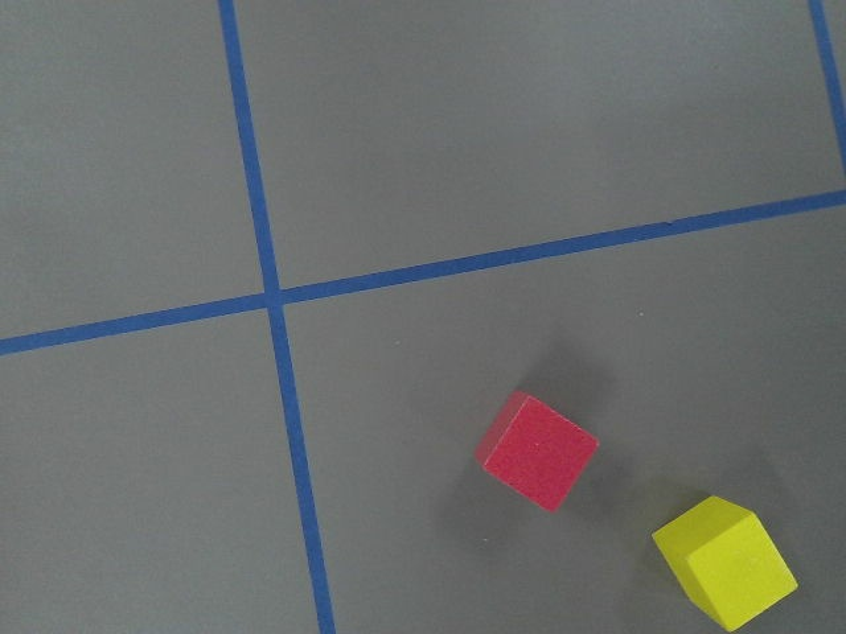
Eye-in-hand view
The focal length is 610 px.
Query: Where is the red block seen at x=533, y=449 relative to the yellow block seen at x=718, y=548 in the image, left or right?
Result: left
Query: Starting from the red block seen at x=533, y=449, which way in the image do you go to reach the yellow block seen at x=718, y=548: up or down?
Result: down
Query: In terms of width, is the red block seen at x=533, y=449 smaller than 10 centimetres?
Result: yep
